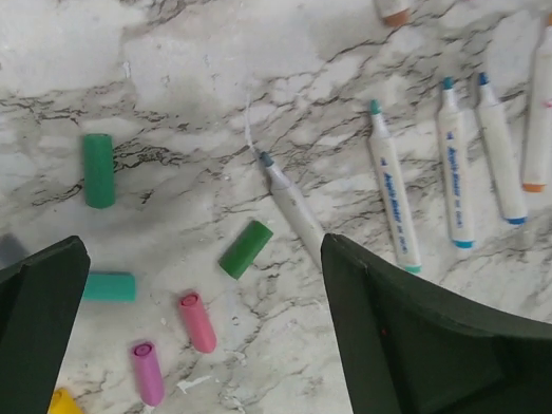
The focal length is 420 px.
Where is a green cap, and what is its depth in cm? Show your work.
Location: (239, 256)
Opposite edges: (227, 271), (263, 226)
Size in pixels = sqrt((263 - 227)^2 + (271 - 226)^2) = 58 px
Physical size: about 3.0 cm
Distance from the camera = focal length * physical size / size in pixels = 420 * 3.0 / 58 = 21.7 cm
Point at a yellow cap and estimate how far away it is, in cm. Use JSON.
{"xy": [65, 413], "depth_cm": 19.9}
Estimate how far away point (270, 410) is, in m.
0.254
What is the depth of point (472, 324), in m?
0.068
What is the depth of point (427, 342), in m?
0.075
